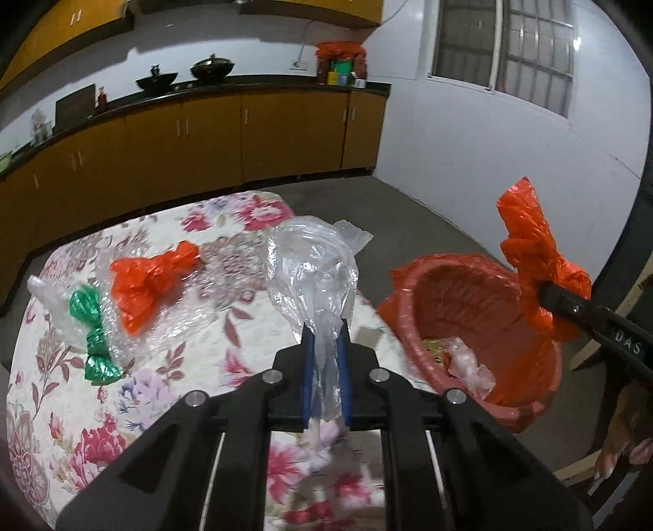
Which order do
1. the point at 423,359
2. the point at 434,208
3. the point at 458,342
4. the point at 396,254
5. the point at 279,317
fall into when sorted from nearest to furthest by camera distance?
the point at 423,359, the point at 279,317, the point at 458,342, the point at 396,254, the point at 434,208

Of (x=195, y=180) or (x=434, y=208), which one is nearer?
(x=195, y=180)

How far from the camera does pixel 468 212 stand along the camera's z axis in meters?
1.429

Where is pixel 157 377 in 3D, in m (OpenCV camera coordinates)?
(-0.163, 0.107, 0.187)

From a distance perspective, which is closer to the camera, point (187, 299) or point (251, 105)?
point (187, 299)

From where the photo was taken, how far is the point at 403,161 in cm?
179.4

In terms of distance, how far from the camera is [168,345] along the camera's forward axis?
0.217 metres

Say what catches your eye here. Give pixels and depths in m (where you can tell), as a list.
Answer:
- white bag (42, 290)
- clear plastic bag (312, 278)
- twisted green bag (92, 326)
- red bin (482, 310): 0.394 m

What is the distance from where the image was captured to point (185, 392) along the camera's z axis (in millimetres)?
182

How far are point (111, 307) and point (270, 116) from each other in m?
1.581

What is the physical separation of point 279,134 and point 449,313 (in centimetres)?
156.6

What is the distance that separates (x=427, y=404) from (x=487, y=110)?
1.673 metres

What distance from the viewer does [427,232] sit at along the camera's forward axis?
4.777 feet

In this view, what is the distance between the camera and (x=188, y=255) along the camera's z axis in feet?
0.947

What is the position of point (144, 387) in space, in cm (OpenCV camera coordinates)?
(-17.5, 11.6, 17.5)

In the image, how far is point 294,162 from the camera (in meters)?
1.708

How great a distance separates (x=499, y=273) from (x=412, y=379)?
0.283 metres

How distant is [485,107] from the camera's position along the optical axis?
1.043 m
